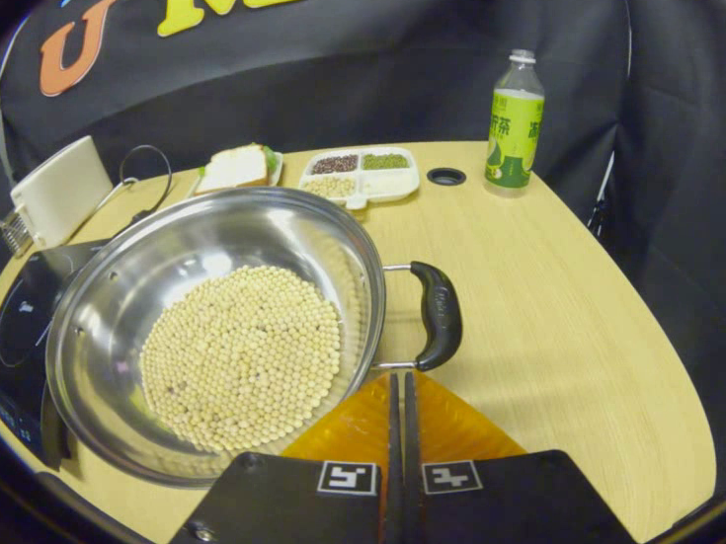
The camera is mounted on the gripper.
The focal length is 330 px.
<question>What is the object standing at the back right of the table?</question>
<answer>A plastic bottle with a green label</answer>
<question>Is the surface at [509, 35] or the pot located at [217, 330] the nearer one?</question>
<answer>the pot located at [217, 330]</answer>
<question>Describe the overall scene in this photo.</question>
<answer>A gripper reaches over a light wooden table toward a large metal pan holding many pale, round beans. Behind the pan are a sandwich, a divided tray of beans and a bottle with a green label. Dark fabric hangs behind the table, with colourful letters at the top.</answer>
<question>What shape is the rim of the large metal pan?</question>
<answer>Round</answer>
